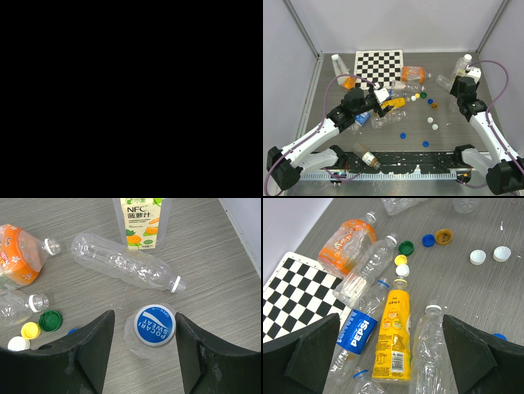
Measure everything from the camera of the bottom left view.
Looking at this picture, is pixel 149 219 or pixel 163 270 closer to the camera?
pixel 149 219

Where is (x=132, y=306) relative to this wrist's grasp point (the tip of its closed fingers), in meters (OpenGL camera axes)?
(-0.007, -0.003, -0.188)

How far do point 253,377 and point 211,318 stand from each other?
304 millimetres

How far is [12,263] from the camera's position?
0.303 m

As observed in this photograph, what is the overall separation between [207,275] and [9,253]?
13.76 inches

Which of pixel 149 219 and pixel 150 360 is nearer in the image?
pixel 149 219

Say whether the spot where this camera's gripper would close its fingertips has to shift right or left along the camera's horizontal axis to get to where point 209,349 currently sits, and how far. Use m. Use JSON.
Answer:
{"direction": "right", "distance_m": 0.021}

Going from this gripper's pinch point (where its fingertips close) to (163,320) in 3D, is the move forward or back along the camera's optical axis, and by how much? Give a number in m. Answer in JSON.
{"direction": "back", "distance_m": 0.030}

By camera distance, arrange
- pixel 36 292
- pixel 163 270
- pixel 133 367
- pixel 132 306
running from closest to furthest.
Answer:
pixel 163 270, pixel 133 367, pixel 132 306, pixel 36 292

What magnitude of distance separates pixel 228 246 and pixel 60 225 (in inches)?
14.15

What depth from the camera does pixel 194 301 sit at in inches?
12.94

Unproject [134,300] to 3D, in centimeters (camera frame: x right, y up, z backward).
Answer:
(0.8, -0.9, -33.9)

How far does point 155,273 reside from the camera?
29.1 cm

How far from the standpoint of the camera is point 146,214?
23.7cm

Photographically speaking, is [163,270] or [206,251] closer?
[163,270]

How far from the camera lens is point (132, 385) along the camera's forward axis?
30.6 centimetres

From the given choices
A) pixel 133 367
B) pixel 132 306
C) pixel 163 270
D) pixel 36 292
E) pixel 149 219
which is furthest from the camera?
pixel 36 292

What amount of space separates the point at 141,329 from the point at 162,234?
229 mm

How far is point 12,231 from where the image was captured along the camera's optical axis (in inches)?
12.67

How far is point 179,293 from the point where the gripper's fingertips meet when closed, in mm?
172

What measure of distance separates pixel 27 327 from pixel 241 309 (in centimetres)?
39.9

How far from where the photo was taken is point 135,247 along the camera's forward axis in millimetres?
325

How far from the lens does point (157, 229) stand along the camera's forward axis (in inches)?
11.00

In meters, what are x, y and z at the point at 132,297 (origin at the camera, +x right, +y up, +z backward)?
(0.004, -0.003, -0.341)

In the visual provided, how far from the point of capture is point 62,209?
40.0 cm

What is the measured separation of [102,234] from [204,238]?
8.42 inches

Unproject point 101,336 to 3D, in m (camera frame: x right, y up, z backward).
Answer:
(-0.018, -0.025, -0.114)
